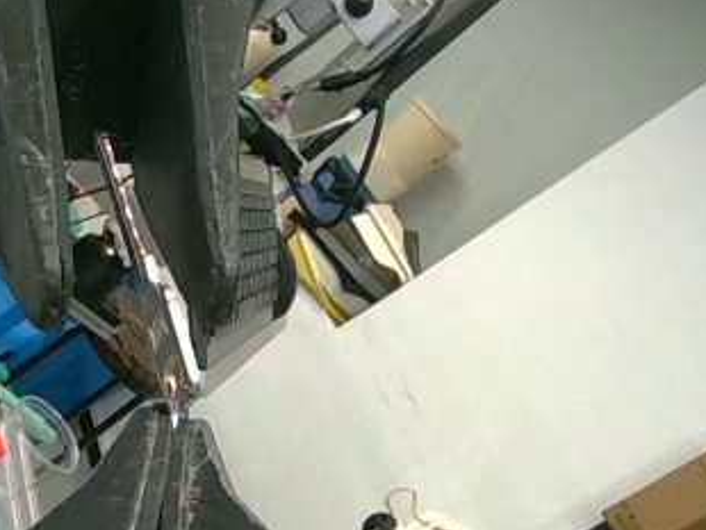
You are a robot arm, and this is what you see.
- How far back from the lens is the spot at pixel <390, 374> (centimeters)? Just the number.
= 257
- please estimate depth for the spot at pixel <472, 85>
I need it in centimeters. Just the number.
= 322
- From this vantage point, how far off is the spot at pixel <552, 19> (centimeters)? Just the number.
= 324
- Estimate depth: the spot at pixel <345, 490>. I need it in centimeters. Just the number.
= 243
- Which is nearer to us in this shot, the spot at pixel <679, 481> or the spot at pixel <190, 1>?
= spot at pixel <190, 1>
